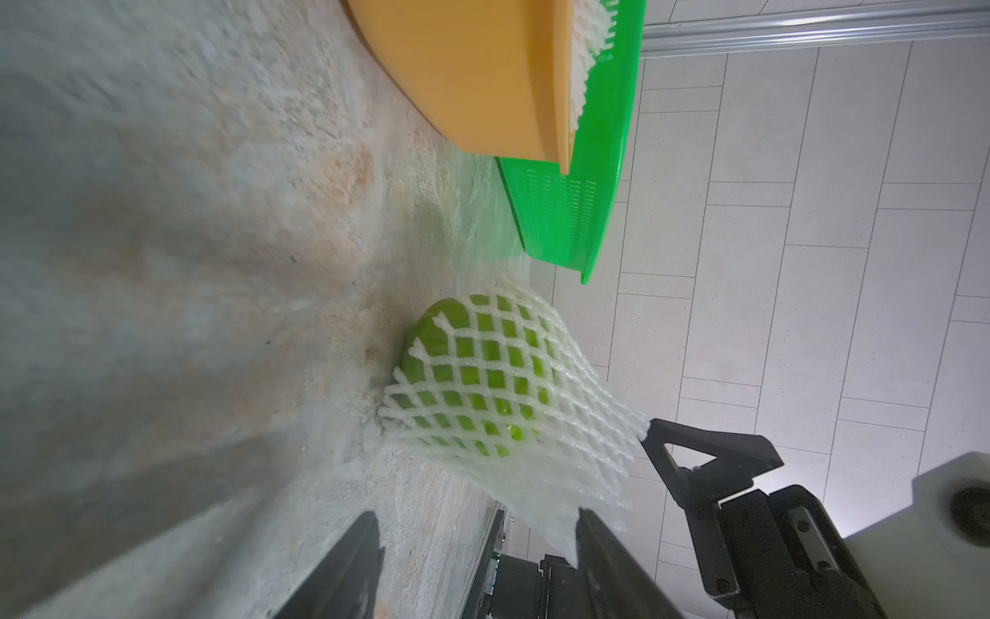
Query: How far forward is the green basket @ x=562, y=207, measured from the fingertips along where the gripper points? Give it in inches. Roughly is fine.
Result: 10
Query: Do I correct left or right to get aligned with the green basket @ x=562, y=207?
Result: right
